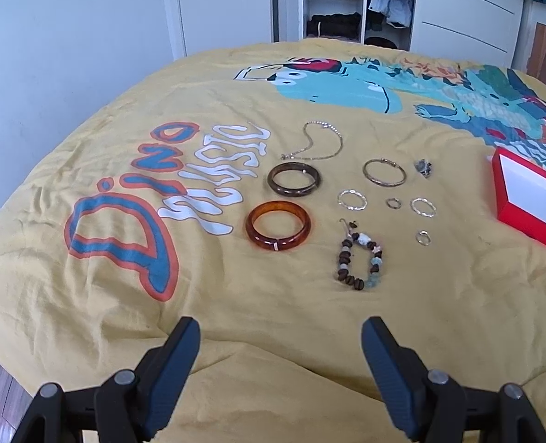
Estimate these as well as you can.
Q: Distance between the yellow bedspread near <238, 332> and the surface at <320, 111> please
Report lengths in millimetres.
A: That's roughly 485 millimetres.
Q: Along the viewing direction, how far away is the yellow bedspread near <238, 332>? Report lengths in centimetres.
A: The camera is 24 centimetres from the yellow bedspread near <238, 332>.
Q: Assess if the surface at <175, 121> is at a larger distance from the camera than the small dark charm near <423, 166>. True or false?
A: true
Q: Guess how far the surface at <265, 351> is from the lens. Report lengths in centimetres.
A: The camera is 22 centimetres from the surface at <265, 351>.
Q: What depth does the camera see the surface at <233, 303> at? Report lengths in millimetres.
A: That's 263 millimetres.
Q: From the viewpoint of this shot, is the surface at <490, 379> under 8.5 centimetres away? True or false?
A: false
